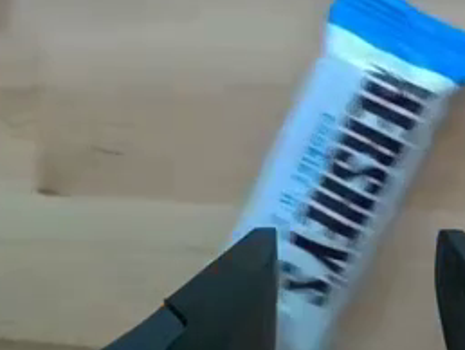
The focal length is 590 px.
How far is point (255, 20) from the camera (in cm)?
13.9
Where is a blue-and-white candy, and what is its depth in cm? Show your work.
Position in the image: (357, 166)
Endpoints: (267, 158), (388, 220)
Apparent size = √((388 - 267)² + (220 - 158)²) = 136 px
True size ≈ 3.0 cm
Depth = focal length × true size / apparent size = 590 × 3.0 / 136 = 13.0 cm
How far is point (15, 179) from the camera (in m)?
0.16
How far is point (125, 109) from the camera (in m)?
0.15
